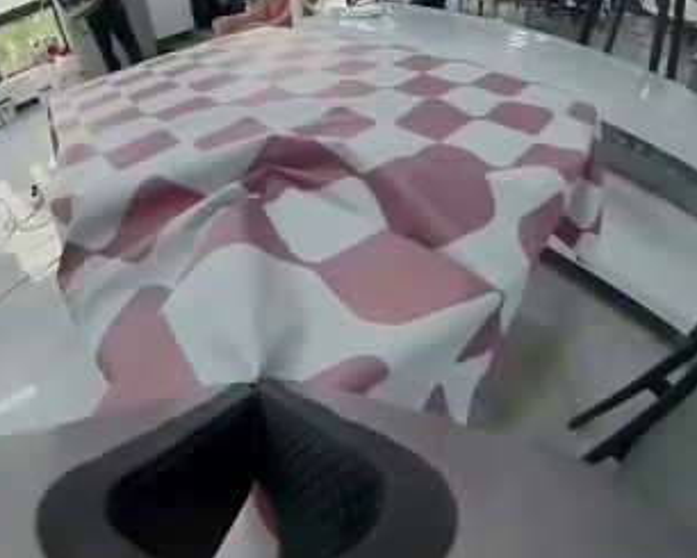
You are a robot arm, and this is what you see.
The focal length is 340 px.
Out of the spot at pixel (83, 119) and the spot at pixel (474, 183), which is closer in? -> the spot at pixel (474, 183)
I want the depth gap: how far behind the cloth at (313, 183) is the spot at pixel (69, 354)? In mm, please. No need to be exact. -> 653 mm
nearer the camera? the spot at pixel (64, 372) or the spot at pixel (456, 33) -> the spot at pixel (64, 372)
Is the separation between the spot at pixel (536, 317) and the camera under 700 mm? Yes or no? -> no
If I drew a straight line from the cloth at (313, 183) to the spot at pixel (69, 354), how long would it be? In mm, please. No need to be exact. -> 1166 mm
Estimate the true distance between the spot at pixel (456, 33) and the spot at pixel (83, 119). In mm, please. No need to be exact. -> 1275 mm
Next, the distance between the spot at pixel (474, 183) and the spot at pixel (536, 317). In mm, please. No need to be exact. -> 981 mm
